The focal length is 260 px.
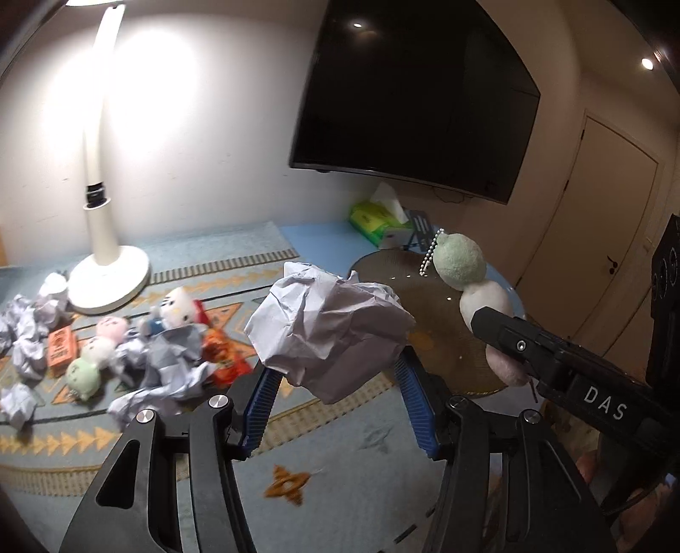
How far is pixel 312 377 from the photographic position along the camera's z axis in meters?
0.09

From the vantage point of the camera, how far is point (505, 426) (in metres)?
0.06

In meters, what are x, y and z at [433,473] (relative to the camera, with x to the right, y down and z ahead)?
(0.097, 0.191, 0.199)

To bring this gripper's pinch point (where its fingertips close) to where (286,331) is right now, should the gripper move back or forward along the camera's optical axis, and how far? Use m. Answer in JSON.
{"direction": "back", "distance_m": 0.046}

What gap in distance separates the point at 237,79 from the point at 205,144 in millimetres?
124

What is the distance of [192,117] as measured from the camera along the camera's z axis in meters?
0.31

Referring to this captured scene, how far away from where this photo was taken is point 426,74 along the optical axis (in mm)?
359

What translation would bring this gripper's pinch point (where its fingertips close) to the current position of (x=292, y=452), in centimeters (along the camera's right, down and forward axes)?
(-4.0, 11.7, 6.8)

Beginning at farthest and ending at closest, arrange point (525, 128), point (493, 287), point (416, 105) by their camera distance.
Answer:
point (525, 128) → point (416, 105) → point (493, 287)

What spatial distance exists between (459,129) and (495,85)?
224 millimetres

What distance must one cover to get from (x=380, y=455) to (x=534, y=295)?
8.333 ft

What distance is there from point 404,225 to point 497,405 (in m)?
0.41

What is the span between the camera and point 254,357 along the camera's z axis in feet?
0.90

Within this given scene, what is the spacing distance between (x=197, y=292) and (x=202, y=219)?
0.17 m

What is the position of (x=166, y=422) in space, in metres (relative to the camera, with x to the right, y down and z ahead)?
(-0.056, 0.045, 0.063)

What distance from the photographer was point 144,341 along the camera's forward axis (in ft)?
0.69

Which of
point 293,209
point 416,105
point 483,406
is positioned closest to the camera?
point 483,406

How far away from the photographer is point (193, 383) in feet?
0.60

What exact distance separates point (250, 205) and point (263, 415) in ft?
1.50

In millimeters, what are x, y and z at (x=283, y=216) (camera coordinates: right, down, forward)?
(-113, -141, 527)

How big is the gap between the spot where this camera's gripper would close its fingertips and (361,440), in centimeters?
15.1

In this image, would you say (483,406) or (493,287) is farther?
(483,406)

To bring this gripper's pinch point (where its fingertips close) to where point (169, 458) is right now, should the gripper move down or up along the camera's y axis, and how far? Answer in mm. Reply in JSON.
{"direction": "down", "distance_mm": 20}

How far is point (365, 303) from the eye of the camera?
0.304 feet

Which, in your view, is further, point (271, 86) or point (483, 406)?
point (271, 86)

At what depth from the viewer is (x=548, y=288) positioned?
183.1 centimetres

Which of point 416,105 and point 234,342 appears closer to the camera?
point 234,342
